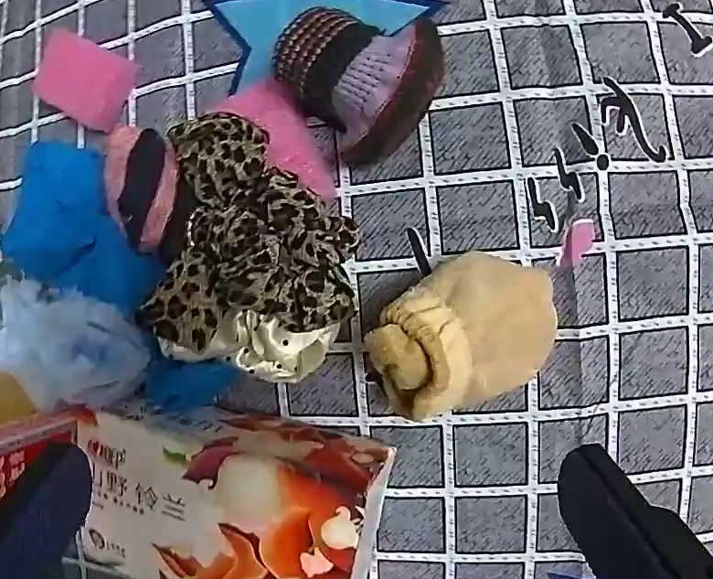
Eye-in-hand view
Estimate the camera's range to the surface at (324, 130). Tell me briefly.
Close to 9.9 inches.
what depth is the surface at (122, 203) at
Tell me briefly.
Close to 9.2 inches.
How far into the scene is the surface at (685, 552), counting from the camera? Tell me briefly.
2.7 inches.
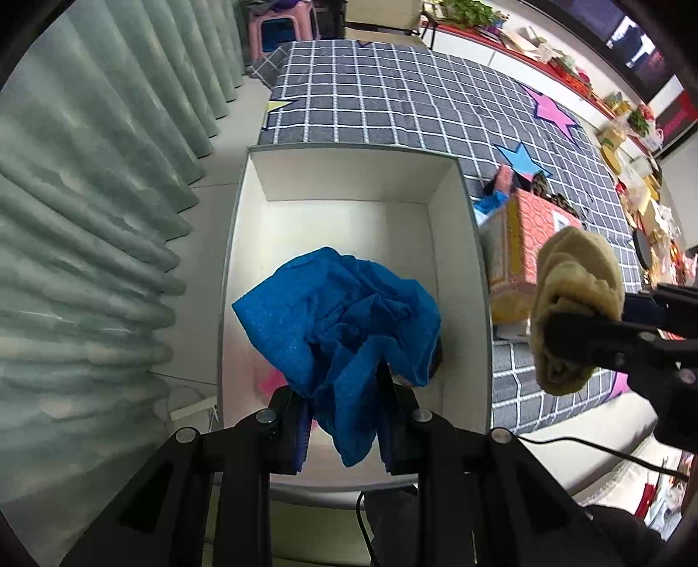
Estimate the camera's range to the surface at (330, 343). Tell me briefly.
Close to 3.2 inches.
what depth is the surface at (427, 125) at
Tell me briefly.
Close to 13.3 inches.
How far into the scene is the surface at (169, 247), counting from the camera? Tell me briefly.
33.2 inches.
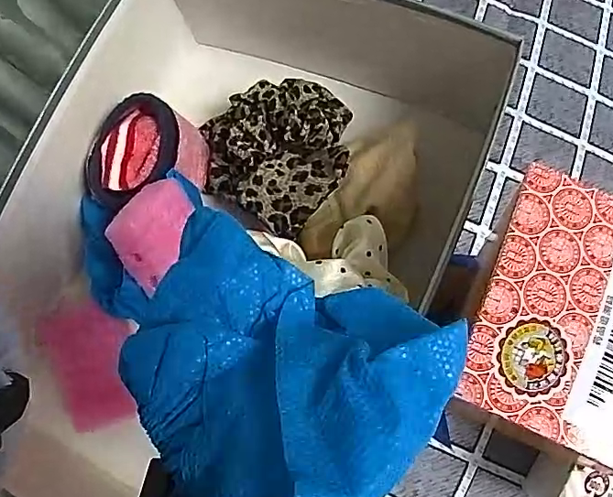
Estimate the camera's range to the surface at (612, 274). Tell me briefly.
Close to 5.9 inches.
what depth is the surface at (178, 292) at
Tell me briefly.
Close to 4.4 inches.
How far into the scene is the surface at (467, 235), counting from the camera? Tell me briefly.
12.0 inches.
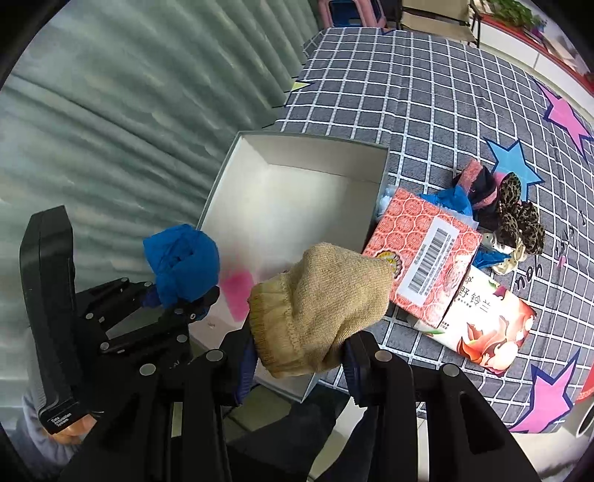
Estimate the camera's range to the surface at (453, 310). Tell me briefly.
Close to 7.6 inches.
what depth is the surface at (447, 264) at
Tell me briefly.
Close to 5.2 inches.
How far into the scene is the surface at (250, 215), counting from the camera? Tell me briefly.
14.0 inches.
